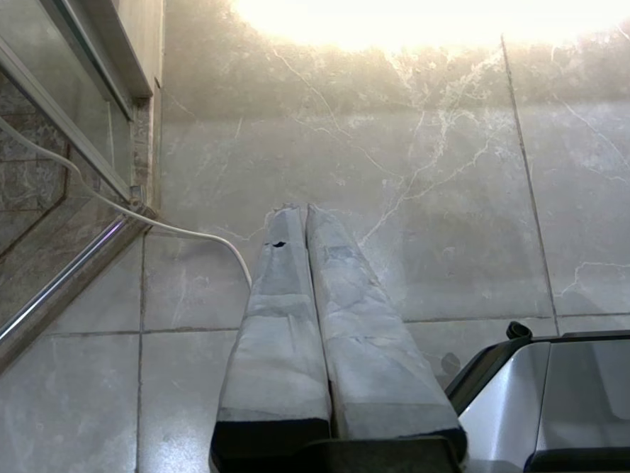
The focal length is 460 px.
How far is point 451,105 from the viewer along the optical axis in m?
0.74

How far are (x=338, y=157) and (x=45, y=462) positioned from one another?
57.8 cm

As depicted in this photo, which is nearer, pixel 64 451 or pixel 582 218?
pixel 64 451

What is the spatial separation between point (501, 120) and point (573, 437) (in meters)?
0.48

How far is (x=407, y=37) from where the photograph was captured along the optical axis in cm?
76.3

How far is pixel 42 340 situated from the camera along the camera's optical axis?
580mm

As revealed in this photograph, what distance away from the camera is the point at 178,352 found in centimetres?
60.1

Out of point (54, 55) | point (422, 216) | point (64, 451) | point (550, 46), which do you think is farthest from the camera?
point (550, 46)

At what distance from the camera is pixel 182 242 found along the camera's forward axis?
2.105ft

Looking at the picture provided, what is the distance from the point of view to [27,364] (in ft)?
1.87

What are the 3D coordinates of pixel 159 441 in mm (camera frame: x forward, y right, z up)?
(570, -202, -266)

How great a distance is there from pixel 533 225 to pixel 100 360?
2.109 ft

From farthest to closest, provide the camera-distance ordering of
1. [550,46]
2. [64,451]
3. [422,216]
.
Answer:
[550,46] → [422,216] → [64,451]

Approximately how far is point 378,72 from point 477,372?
507 millimetres

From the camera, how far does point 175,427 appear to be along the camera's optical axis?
576 millimetres

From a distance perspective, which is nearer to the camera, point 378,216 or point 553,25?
point 378,216

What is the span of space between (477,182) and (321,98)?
0.27 meters

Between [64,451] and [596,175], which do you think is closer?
[64,451]

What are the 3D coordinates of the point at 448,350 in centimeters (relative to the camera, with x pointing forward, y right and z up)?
(64.7, 18.0, -15.6)

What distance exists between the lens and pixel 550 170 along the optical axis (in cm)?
73.0

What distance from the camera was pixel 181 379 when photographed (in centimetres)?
59.3

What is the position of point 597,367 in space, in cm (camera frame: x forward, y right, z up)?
(42.9, 24.5, -11.5)

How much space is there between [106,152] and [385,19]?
0.50 meters
